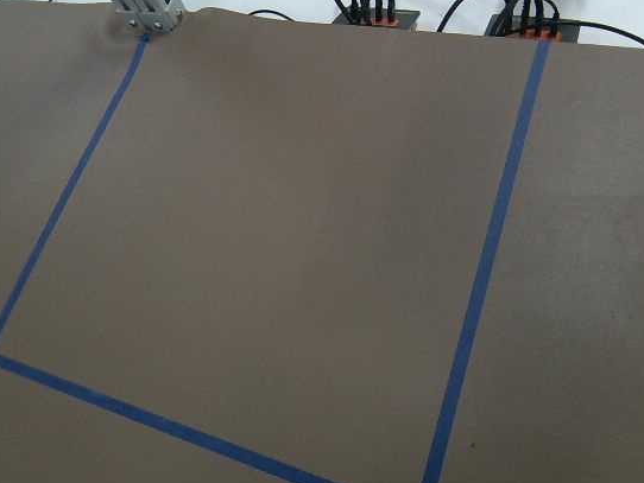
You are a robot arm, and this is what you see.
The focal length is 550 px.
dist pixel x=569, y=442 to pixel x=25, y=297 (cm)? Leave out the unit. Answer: 45.9
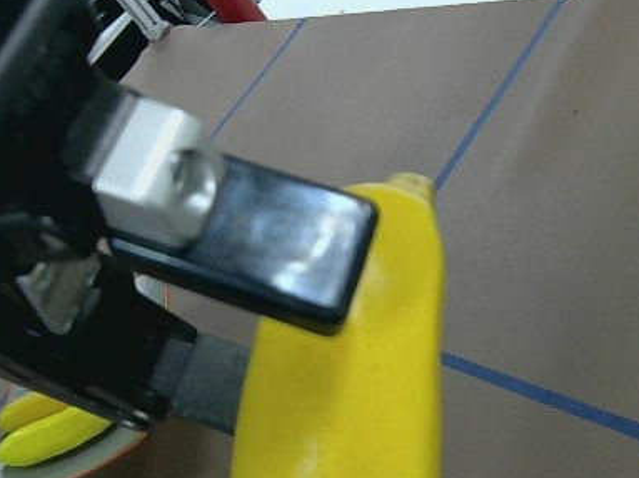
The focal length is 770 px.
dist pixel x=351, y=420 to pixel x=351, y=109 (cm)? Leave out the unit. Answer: 75.2
